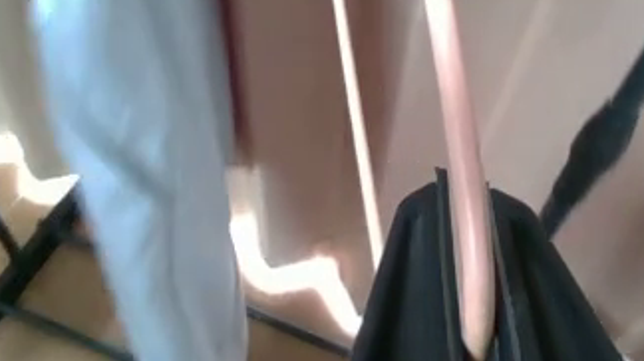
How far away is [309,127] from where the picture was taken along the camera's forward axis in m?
0.89

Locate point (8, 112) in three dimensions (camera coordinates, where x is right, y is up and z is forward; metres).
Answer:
(-0.536, 0.115, 1.224)

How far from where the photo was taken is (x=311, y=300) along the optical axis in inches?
46.49

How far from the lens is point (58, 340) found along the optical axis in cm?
115.2

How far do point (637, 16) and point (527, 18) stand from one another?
0.10 meters

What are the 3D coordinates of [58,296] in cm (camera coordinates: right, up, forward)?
(-45.0, -20.4, 118.2)

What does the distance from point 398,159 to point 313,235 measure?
0.32m

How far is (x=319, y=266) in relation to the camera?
1208 mm

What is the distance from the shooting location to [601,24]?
0.57 metres

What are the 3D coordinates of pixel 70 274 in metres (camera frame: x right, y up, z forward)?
(-0.435, -0.169, 1.199)

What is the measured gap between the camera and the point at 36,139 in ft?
4.13

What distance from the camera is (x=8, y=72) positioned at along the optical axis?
3.577 feet

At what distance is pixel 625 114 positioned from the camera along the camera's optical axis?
396 millimetres

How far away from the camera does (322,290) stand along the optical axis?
1189 mm
